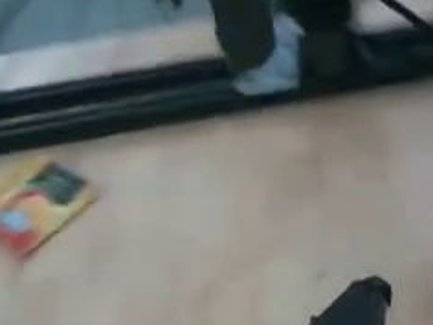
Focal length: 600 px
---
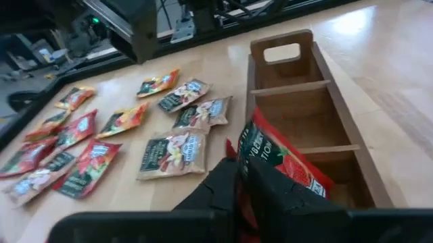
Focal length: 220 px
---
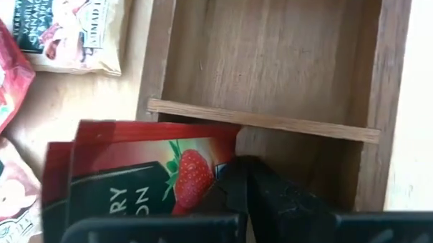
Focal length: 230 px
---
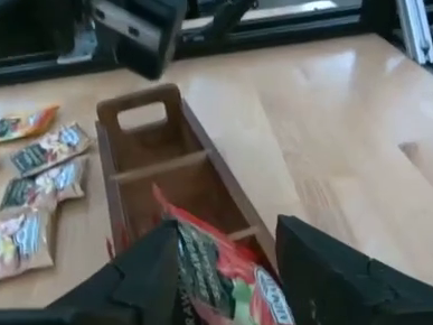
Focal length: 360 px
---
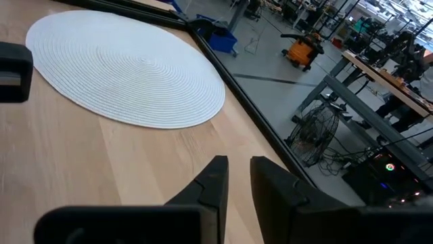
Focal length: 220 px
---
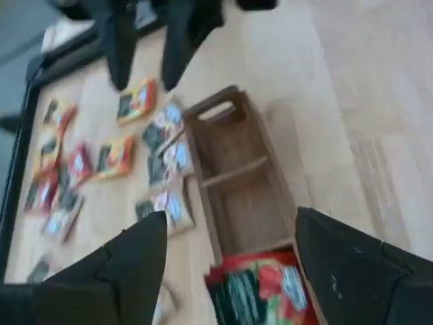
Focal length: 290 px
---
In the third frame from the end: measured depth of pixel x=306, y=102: 0.381 m.
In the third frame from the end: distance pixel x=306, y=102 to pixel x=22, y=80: 0.389 m.
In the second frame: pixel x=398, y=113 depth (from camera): 0.205 m.
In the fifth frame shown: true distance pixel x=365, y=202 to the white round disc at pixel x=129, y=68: 2.361 m.
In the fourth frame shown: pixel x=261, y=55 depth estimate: 0.489 m.
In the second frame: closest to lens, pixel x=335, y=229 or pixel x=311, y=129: Pixel x=335, y=229.
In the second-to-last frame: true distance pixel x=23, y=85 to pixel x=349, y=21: 5.292 m.
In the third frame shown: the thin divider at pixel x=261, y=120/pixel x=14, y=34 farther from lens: Pixel x=14, y=34.
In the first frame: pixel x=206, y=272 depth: 0.409 m.
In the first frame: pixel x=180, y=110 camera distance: 0.534 m.
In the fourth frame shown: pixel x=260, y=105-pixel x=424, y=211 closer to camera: Pixel x=424, y=211.
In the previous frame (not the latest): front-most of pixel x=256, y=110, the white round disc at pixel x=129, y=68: The white round disc at pixel x=129, y=68.
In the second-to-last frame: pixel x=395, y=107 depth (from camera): 2.107 m.
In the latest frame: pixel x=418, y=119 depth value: 0.272 m.
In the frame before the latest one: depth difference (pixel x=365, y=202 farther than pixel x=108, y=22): 1.518 m.
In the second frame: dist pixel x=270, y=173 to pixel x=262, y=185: 0.007 m.
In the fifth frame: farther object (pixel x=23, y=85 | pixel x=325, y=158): Pixel x=325, y=158.
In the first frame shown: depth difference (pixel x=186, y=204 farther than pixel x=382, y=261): 0.096 m.
